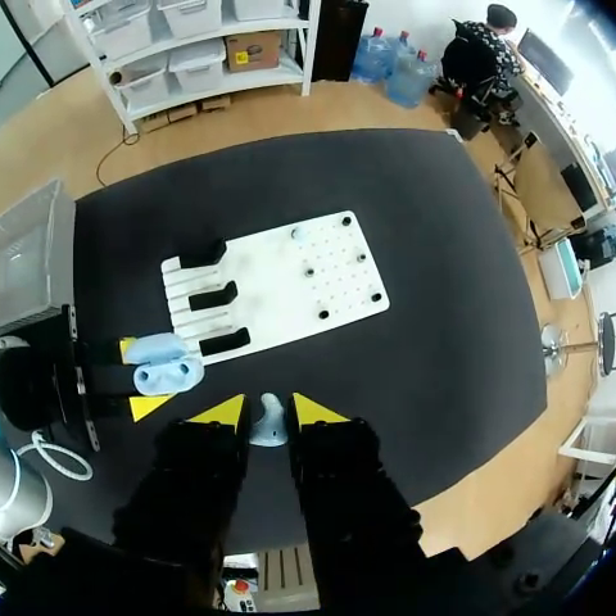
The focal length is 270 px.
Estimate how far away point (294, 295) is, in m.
0.36
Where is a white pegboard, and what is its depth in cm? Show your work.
Position in the image: (300, 272)
Edge pixels: (257, 233), (289, 342)
Size in pixels = sqrt((289 - 257)^2 + (342 - 233)^2) = 114 px
True size: about 15.7 cm
Distance from the camera = focal length * true size / size in pixels = 270 * 15.7 / 114 = 37.2 cm
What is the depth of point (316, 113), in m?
1.37
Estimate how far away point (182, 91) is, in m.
1.17
